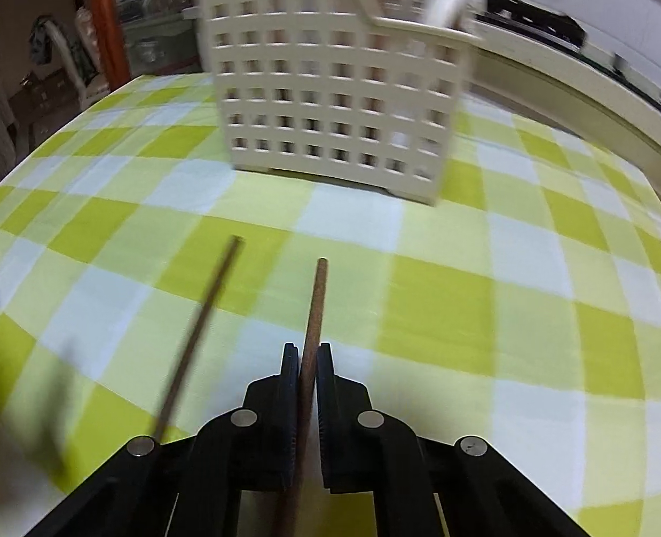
### Identify the one closer to the camera: the cream perforated utensil basket at pixel (331, 83) or the surface at (228, 106).
cream perforated utensil basket at pixel (331, 83)

### Which is nearer in depth, the surface at (352, 406) or the surface at (378, 158)?
surface at (352, 406)

### What's the z-distance of the surface at (485, 41) from the camera (mm)? Roughly is fine. Just the number.
344

### Give me the range from the camera to the surface at (487, 37). (Unit: mm) Roughly is fine. Just the number.
336

### Give me the range from the camera to the surface at (192, 419). (Unit: mm) Roughly is fine. Just the number.
113

### Distance of the surface at (481, 165) from the lens (mm)? Roughly is fine. Just the number.
236

